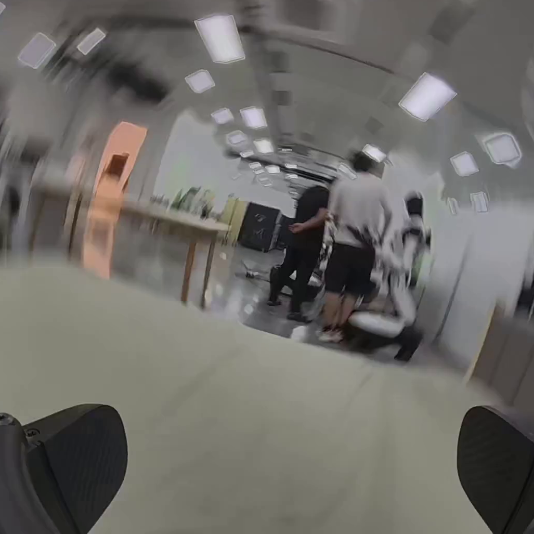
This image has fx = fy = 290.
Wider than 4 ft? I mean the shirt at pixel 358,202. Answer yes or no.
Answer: No.
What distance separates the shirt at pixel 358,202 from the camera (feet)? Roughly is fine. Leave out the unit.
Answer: 8
